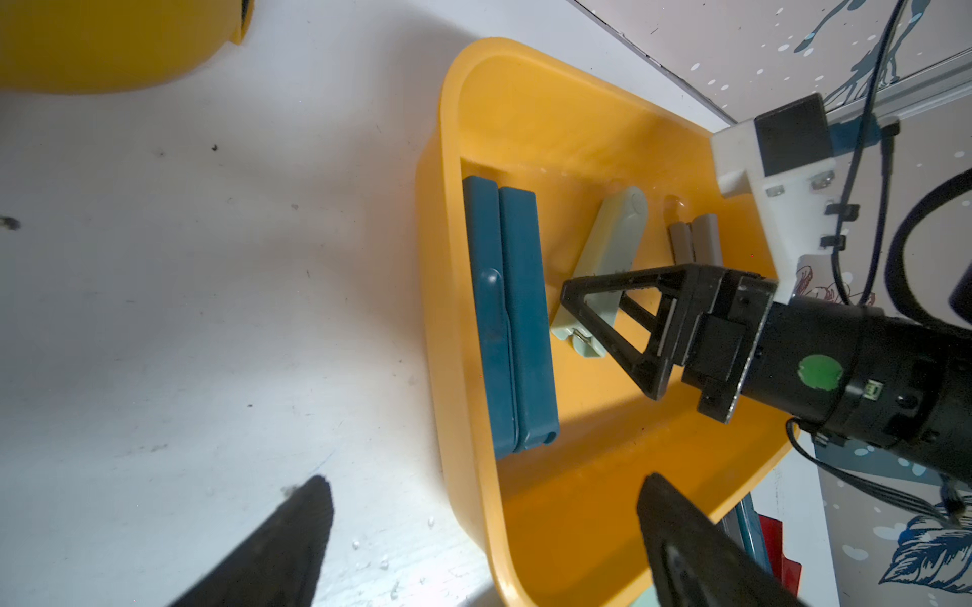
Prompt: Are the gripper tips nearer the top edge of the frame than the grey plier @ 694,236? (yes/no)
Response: no

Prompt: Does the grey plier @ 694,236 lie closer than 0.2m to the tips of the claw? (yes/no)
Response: no

